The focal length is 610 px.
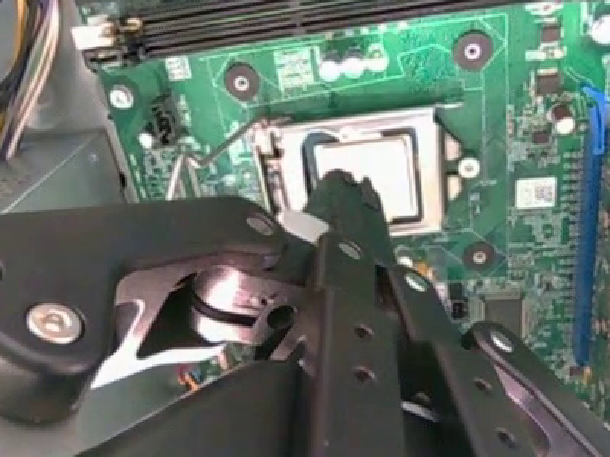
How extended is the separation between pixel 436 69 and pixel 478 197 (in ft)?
0.16

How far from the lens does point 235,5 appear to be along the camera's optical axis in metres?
0.19

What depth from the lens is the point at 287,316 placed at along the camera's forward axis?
11.6 cm

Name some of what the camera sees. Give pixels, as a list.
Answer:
- chip (374, 168)

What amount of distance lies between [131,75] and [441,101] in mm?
106

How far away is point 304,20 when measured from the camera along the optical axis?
0.19m

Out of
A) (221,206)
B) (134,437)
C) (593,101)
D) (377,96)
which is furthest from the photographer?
(377,96)

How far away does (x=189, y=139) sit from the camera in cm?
21.8

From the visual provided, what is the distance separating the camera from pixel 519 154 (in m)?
0.20

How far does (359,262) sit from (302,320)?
2.3 centimetres

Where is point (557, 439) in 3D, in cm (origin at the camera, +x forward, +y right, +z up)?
(10.4, 4.4, -3.7)

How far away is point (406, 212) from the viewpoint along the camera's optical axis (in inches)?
8.43

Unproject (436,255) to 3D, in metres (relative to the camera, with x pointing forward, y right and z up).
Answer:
(0.227, 0.050, -0.010)

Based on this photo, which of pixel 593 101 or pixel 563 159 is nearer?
pixel 593 101

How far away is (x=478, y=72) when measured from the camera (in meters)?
0.19

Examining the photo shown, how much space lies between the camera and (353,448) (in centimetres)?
6.9

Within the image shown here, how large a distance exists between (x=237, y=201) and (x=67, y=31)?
0.445 feet

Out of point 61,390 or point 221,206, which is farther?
point 221,206
